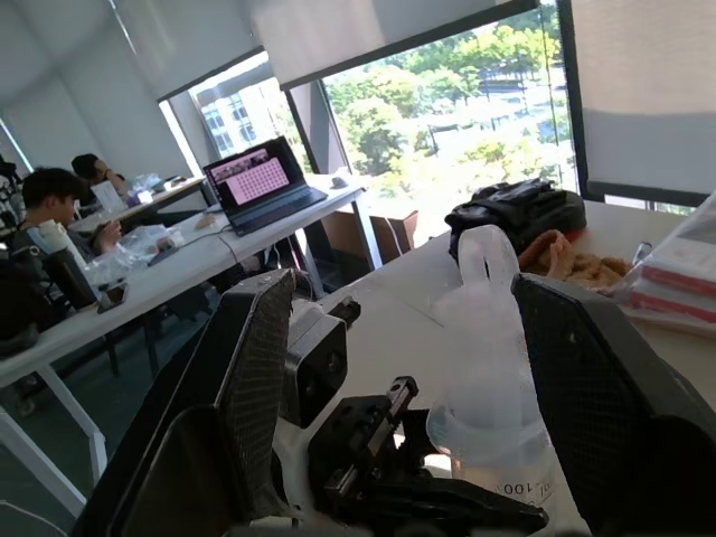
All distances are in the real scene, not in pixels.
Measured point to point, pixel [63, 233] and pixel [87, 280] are 159 mm apart.
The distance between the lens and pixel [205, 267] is 1296 mm.
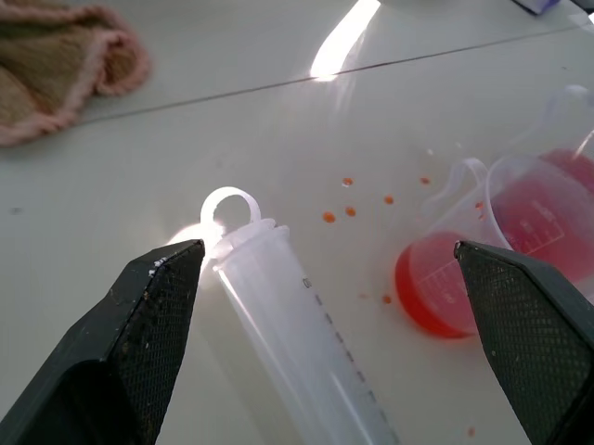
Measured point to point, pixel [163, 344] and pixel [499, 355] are 73 mm apart.
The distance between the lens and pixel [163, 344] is 72 mm.
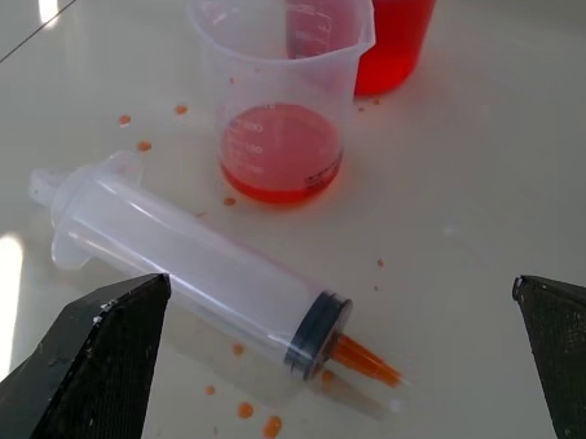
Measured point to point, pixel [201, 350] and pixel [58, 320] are 145 mm apart.
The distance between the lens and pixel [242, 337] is 207 mm.
